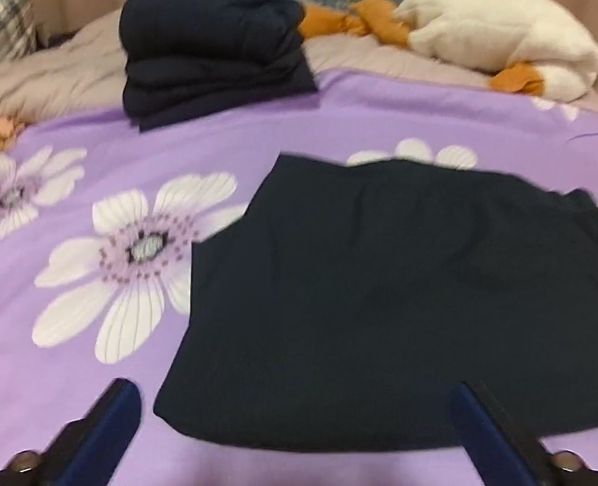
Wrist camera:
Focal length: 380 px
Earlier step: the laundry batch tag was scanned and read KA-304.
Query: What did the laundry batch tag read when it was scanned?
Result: KA-304
Query: I'm checking: the surface at (x=240, y=398) further than 20 inches from the camera?
Result: No
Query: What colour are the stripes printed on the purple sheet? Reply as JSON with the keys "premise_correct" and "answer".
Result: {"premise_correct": false, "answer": "The purple sheet has no stripes; it is printed with large white flowers."}
Query: Find the real distance, not the image one, between the surface at (x=208, y=398) and the dark navy garment seen at (x=423, y=302). Use inches.
Result: 6.8
Query: Do you think the surface at (x=523, y=439) or the dark navy garment seen at (x=423, y=302) is closer to the camera?
Result: surface at (x=523, y=439)
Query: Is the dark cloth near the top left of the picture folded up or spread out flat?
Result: It is folded up into a thick stack.
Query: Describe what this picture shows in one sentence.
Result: Two gripper fingers are at the bottom edge over a flower-print purple sheet, with a dark piece of cloth lying on it, a pile of dark cloth behind, and a cream and orange plush-looking item at the back.
